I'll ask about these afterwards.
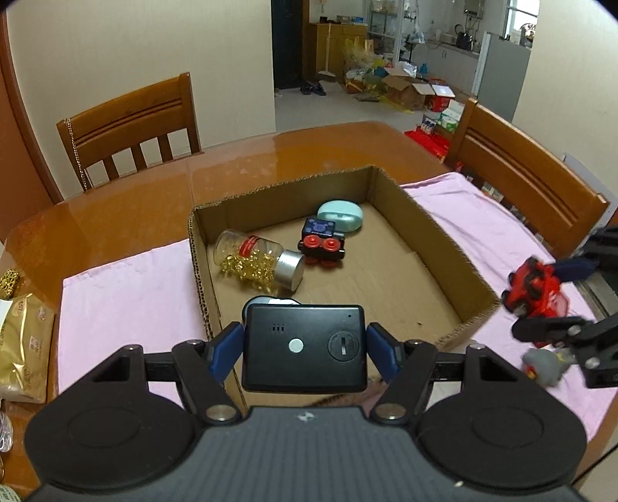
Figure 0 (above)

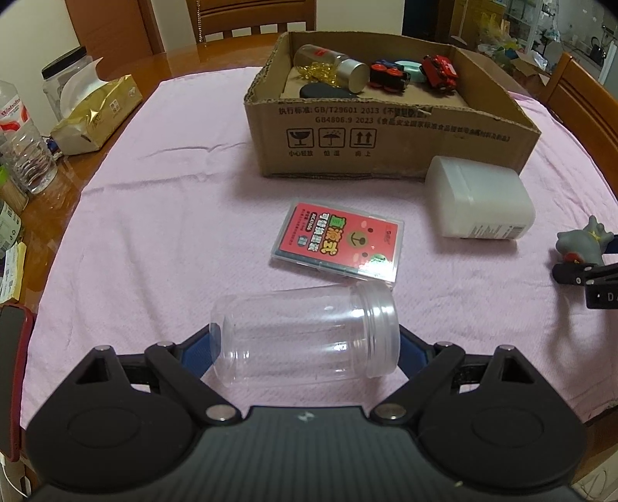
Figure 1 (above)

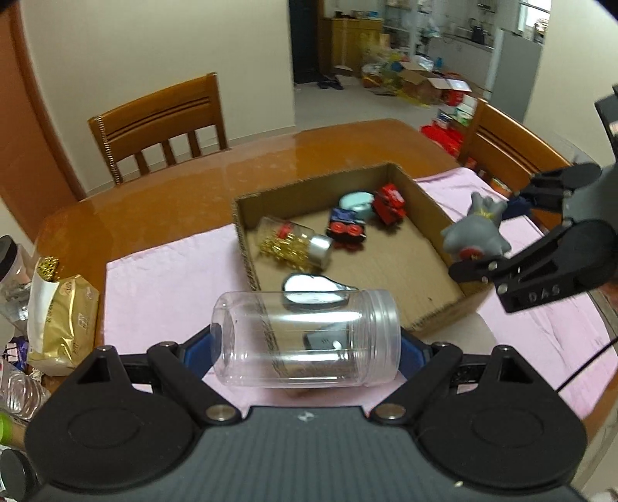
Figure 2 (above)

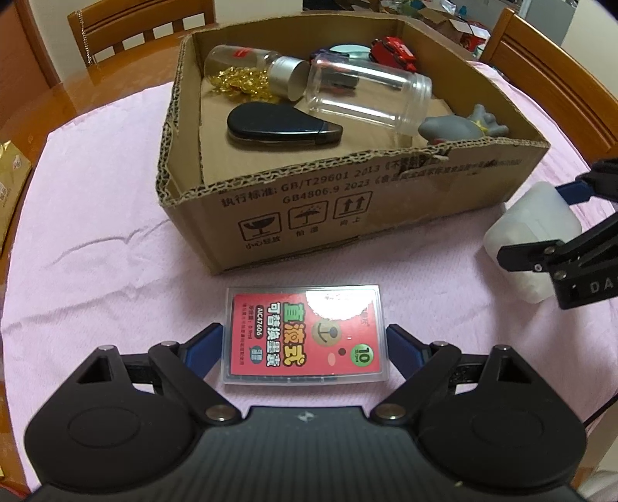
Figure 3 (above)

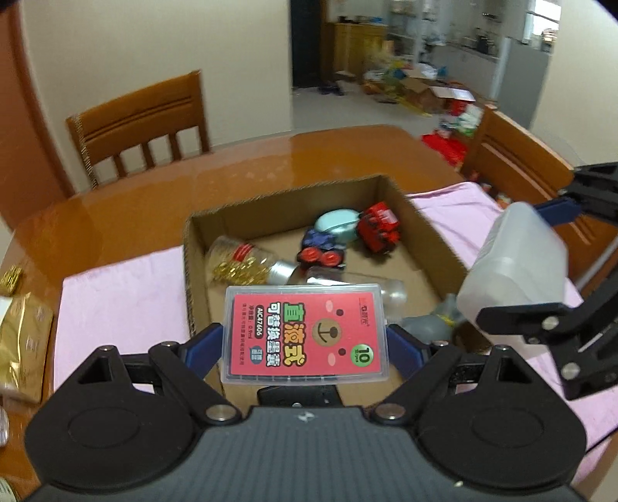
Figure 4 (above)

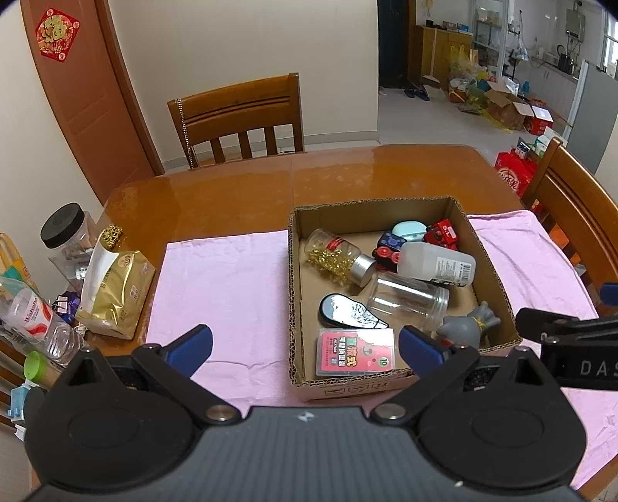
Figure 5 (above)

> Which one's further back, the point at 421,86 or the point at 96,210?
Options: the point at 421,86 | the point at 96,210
the point at 421,86
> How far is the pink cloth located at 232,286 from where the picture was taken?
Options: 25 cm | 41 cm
41 cm
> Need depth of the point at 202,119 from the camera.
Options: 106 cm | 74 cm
74 cm
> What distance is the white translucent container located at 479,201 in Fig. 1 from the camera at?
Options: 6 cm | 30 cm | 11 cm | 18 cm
18 cm
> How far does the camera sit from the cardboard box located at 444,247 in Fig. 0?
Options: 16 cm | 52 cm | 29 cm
29 cm
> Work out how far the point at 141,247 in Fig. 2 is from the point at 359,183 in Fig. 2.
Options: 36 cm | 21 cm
36 cm
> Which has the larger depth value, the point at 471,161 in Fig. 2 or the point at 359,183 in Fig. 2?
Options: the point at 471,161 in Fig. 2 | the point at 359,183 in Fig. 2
the point at 471,161 in Fig. 2
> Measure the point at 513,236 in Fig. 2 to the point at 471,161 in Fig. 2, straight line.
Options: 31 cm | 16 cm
31 cm
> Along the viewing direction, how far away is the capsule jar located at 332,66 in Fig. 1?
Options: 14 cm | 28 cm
28 cm
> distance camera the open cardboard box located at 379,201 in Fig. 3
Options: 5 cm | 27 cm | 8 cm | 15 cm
15 cm
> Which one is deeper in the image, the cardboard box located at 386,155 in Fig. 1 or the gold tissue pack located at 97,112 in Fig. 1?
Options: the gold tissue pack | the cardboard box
the gold tissue pack
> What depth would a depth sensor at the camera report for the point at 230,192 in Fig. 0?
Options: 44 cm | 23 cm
44 cm
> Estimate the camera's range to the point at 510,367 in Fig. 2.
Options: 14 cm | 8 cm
8 cm
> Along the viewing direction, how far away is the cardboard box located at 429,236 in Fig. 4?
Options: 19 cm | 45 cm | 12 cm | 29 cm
29 cm
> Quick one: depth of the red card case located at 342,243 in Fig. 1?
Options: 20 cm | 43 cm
20 cm
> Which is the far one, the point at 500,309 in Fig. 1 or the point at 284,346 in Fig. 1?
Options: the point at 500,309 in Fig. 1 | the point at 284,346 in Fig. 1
the point at 500,309 in Fig. 1
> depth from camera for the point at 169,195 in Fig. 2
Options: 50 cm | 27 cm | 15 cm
50 cm
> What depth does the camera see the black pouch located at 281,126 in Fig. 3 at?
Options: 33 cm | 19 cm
19 cm
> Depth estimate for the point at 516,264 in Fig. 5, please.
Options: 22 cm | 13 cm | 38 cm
38 cm
